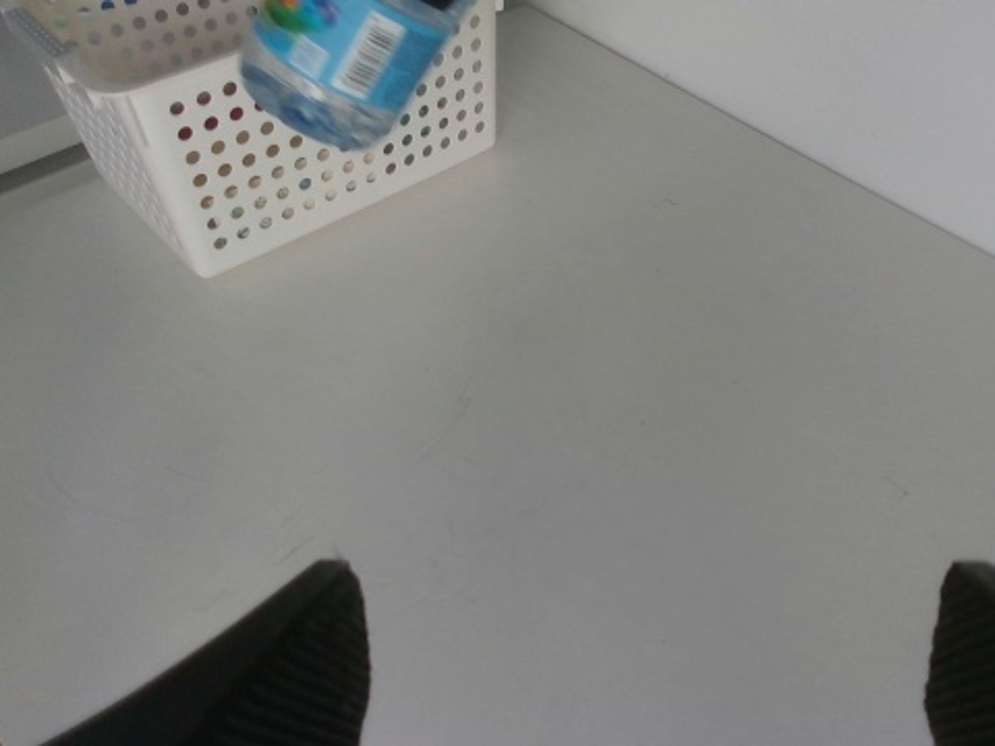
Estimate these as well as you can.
In the wrist camera's image, what's the vertical gap between the bottle and the gripper's pointing direction? Tell me briefly.
Answer: 2.4 inches up in the tool frame.
Estimate how much forward motion is left before the fingertips draw level with the bottle. Tell me briefly.
Answer: Approximately 11.2 inches.
Is the bottle left or right of the gripper, and by how much? Tell me briefly.
Answer: Approximately 4.4 inches to the left.
